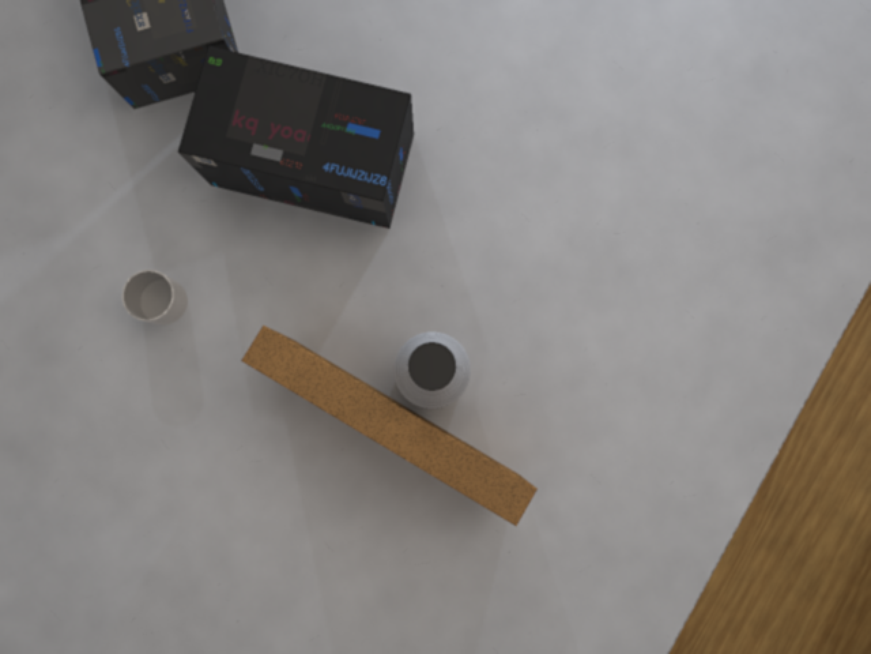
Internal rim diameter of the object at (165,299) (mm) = 38
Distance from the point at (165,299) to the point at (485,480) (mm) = 310
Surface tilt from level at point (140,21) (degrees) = 0
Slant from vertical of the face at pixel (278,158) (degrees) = 90
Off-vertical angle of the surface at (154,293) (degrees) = 89
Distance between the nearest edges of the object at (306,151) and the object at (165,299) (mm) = 85
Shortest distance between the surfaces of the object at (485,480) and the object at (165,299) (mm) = 89
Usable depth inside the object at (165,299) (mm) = 32
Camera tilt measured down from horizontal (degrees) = 84
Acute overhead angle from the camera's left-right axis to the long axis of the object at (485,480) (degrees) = 31
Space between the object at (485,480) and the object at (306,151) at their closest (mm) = 110
